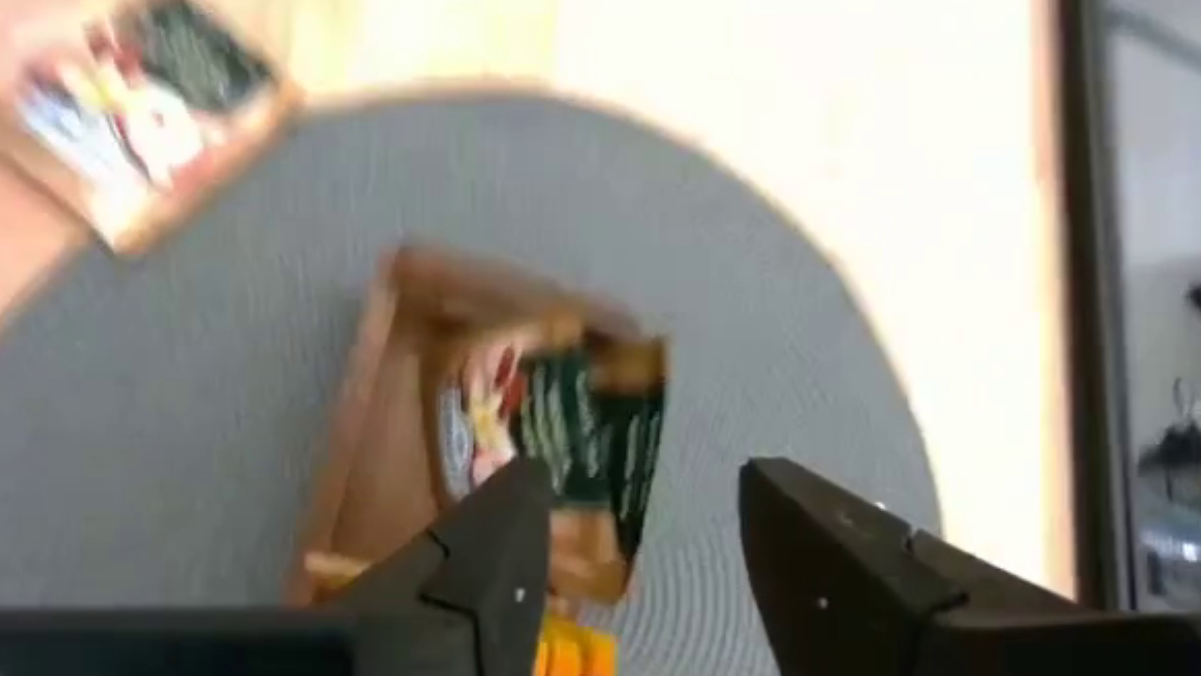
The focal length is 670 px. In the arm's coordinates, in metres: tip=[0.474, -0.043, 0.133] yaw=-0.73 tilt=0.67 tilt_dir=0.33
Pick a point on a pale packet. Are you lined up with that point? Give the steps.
Pale packet: at (546, 424)
Where the gripper would land if lowered straight down: (473, 485)
Error right in the image: about 0.006 m
Error up in the image: about 0.015 m
Image right, in the arm's axes = (cos(yaw), sin(yaw)) = (cos(-0.73), sin(-0.73)) = (0.745, -0.667)
Image up, in the arm's axes = (-sin(yaw), cos(yaw)) = (0.667, 0.745)
Move = error right * image right + error up * image up = 0.006 * (0.745, -0.667) + 0.015 * (0.667, 0.745) = (0.014, 0.007) m
New position = tip + move = (0.474, -0.043) + (0.014, 0.007) = (0.488, -0.036) m
Distance to move = sqrt(0.014^2 + 0.007^2) = 0.016 m
Lined up (within 0.02 m)? 0.016 < 0.02, so yes
